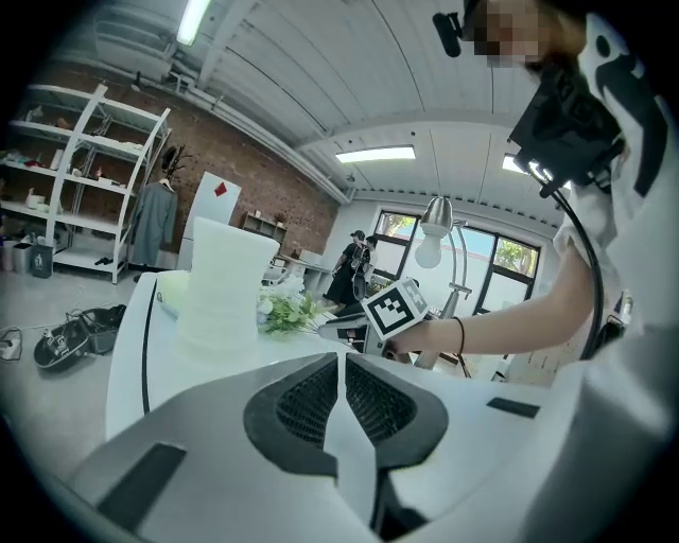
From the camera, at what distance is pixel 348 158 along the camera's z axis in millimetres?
2067

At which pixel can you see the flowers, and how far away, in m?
(289, 311), 0.334 m

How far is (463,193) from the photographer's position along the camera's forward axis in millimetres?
2220

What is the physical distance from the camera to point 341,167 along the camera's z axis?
2953 mm

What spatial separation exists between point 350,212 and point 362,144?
6.188 feet

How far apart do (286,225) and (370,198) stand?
2.004 meters

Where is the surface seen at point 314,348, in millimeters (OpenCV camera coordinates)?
(-63, 174, 349)

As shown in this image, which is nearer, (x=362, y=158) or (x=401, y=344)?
(x=401, y=344)

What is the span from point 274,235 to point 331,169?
6.273ft

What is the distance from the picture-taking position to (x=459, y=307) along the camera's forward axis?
2.557m

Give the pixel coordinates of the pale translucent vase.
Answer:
[220,281]

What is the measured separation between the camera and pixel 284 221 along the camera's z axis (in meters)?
3.086

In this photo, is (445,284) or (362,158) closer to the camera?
(362,158)

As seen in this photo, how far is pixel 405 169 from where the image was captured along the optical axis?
2327mm

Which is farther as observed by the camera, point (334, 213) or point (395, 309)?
point (334, 213)

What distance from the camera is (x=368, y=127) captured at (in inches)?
61.99

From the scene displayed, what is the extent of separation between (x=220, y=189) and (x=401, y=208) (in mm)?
3303

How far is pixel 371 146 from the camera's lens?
209.3 cm

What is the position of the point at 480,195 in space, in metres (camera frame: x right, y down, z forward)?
(2.308, -1.303, 2.026)
